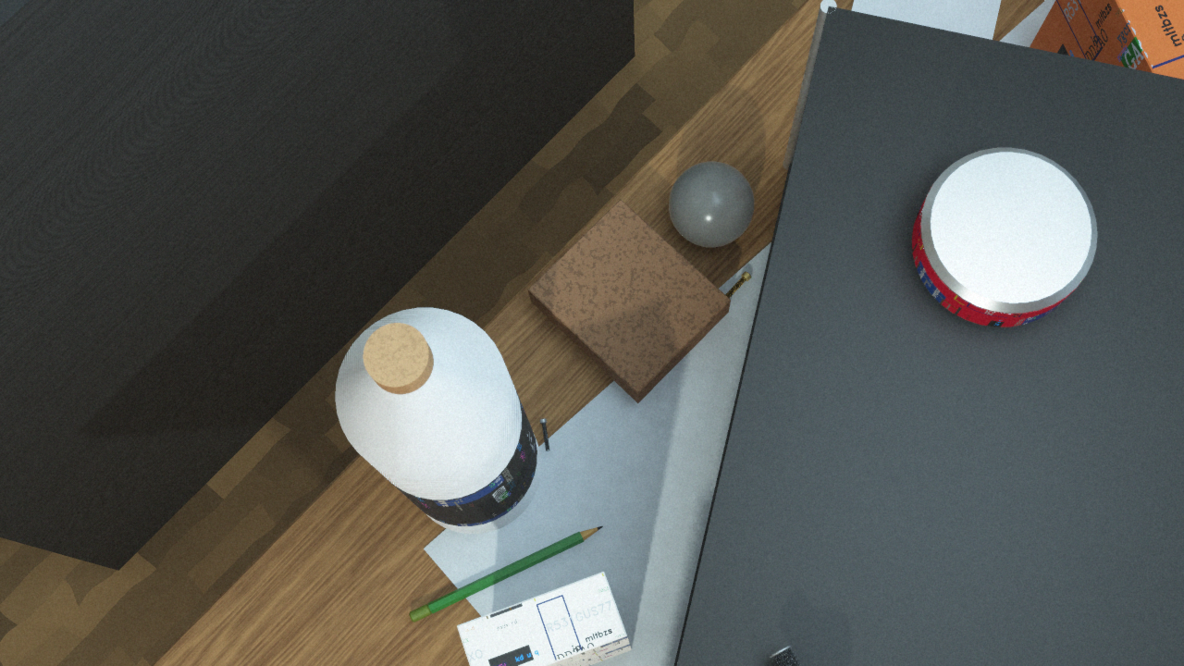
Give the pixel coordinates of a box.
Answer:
(629, 301)

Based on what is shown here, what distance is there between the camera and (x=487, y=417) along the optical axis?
74.0 centimetres

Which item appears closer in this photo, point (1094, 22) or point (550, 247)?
point (1094, 22)

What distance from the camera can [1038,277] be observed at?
0.718 meters

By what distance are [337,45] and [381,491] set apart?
1.371 feet

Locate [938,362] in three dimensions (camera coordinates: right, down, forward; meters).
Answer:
(0.173, 0.015, 0.746)

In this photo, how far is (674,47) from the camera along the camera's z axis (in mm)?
1820

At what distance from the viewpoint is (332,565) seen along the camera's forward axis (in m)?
0.969

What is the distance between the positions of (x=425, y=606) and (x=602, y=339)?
20.4 cm

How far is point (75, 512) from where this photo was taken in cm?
147.6

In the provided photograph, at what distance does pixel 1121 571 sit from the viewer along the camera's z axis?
0.717 meters

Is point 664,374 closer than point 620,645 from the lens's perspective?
No

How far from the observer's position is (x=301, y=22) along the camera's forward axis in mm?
1147

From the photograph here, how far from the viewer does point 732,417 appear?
968 mm

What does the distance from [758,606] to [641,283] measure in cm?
30.6

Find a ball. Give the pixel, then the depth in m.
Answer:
(711, 204), 0.963 m

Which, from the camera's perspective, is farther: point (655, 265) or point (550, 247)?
point (550, 247)

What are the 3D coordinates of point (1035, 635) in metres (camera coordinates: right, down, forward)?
(0.211, 0.144, 0.711)

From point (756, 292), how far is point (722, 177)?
0.279ft
